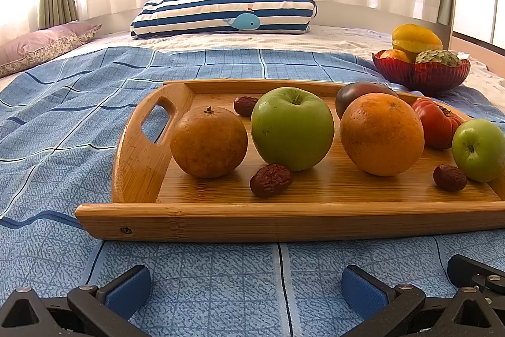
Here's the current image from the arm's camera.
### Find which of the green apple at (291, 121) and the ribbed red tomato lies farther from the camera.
the ribbed red tomato

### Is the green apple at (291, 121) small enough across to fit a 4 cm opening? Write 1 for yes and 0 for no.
0

